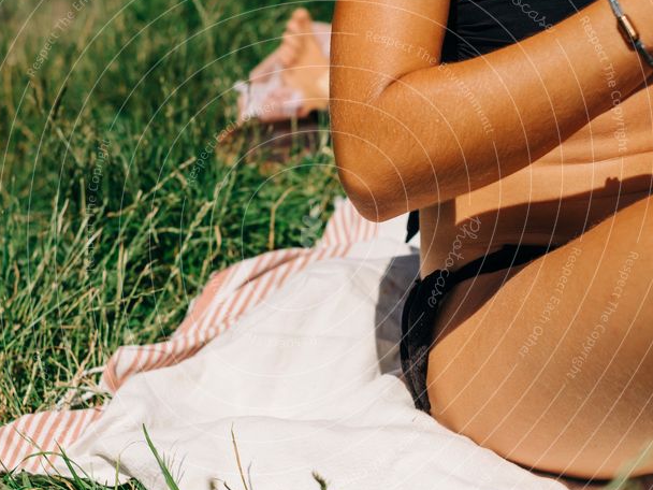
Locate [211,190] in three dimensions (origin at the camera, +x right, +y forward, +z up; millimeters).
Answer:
(-180, 1307, 85)

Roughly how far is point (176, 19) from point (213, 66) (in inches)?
8.3

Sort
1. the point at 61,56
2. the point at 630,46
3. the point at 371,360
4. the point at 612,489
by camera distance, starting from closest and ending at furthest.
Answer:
the point at 630,46 < the point at 612,489 < the point at 371,360 < the point at 61,56

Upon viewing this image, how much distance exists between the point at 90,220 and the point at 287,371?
15.9 inches

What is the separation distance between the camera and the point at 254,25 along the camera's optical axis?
196 cm

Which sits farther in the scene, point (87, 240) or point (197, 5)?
point (197, 5)

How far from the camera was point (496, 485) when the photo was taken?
0.77 meters

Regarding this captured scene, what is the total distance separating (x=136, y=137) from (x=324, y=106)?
0.45 metres

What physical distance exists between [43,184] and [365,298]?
58cm

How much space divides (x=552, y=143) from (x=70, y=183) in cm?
78

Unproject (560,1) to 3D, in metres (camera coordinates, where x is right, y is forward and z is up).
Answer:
(0.20, 0.74, 0.21)

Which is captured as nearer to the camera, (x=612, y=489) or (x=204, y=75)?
(x=612, y=489)

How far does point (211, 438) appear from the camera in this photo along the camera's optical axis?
84 centimetres

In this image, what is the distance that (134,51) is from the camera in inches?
66.2

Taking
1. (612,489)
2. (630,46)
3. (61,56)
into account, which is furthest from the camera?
(61,56)

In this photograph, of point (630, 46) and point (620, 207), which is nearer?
point (630, 46)

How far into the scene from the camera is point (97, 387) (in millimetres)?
971

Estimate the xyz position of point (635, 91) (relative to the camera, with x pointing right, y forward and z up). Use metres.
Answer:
(0.26, 0.71, 0.13)

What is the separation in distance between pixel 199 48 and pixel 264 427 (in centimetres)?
106

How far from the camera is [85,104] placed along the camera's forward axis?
1319 millimetres

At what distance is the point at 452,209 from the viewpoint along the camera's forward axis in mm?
783

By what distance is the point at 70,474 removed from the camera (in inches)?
33.1

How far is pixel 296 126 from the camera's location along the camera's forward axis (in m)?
1.64
